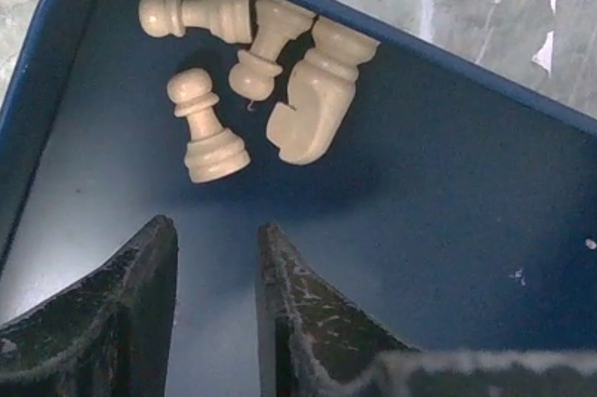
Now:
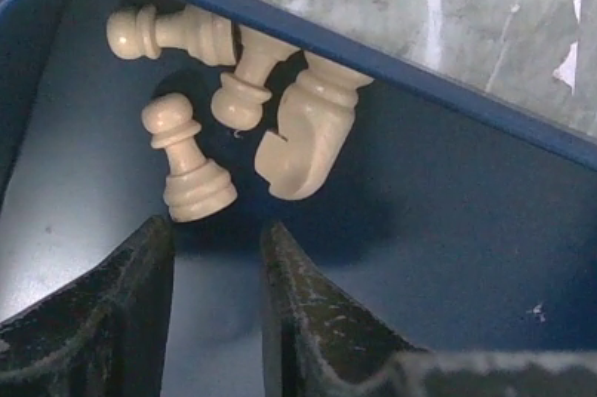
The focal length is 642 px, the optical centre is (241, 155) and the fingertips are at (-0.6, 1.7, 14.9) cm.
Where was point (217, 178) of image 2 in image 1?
[232, 144]
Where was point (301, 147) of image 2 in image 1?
[308, 115]
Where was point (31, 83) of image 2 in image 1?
[69, 59]
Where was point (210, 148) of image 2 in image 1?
[227, 118]
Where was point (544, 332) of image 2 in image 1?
[524, 297]
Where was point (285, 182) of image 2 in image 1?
[293, 148]
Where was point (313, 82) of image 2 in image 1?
[319, 58]
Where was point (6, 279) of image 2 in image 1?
[39, 234]
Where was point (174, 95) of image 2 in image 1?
[195, 69]
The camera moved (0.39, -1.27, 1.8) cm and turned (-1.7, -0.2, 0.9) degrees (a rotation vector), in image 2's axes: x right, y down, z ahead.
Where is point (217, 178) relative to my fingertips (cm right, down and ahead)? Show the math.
Same point in image 1: (232, 144)
Lens distortion: small
Without the rotation = (232, 144) rotated by (1.7, 0.2, -0.9) degrees = (234, 125)
Parallax in y = 125 - 178 = -53 px
Pixels from centre = 125 - 155 = -30 px
Depth = (focal length * move down - pixels from centre * move ahead) / parallax = (642 * (-1.27) - (-30) * 1.8) / (-53) = (-815.34 - (-54)) / (-53) = -761.34 / (-53) = 14.4 cm
Right of the camera = (x - centre x) * depth / focal length = (217 - 241) * 14.4 / 642 = -0.5 cm
Down from the camera = (y - centre y) * depth / focal length = (178 - 155) * 14.4 / 642 = 0.5 cm
From the fingertips = (right, down, depth) - fingertips = (-0.5, 0.5, 14.4) - (-0.6, 1.7, 14.9) = (0.1, -1.2, -0.5) cm
Between the fingers? maybe
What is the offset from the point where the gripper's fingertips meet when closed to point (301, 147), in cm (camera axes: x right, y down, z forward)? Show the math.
Same point in image 1: (308, 115)
Lens distortion: small
Without the rotation = (308, 115) rotated by (1.7, 0.2, -0.9) degrees = (310, 95)
Parallax in y = 95 - 147 = -52 px
Pixels from centre = 95 - 155 = -60 px
Depth = (focal length * move down - pixels from centre * move ahead) / parallax = (642 * (-1.27) - (-60) * 1.8) / (-52) = (-815.34 - (-108)) / (-52) = -707.34 / (-52) = 13.6 cm
Right of the camera = (x - centre x) * depth / focal length = (301 - 241) * 13.6 / 642 = 1.3 cm
Down from the camera = (y - centre y) * depth / focal length = (147 - 155) * 13.6 / 642 = -0.2 cm
From the fingertips = (right, down, depth) - fingertips = (1.3, -0.2, 13.6) - (-0.6, 1.7, 14.9) = (1.9, -1.9, -1.3) cm
Between the fingers? no
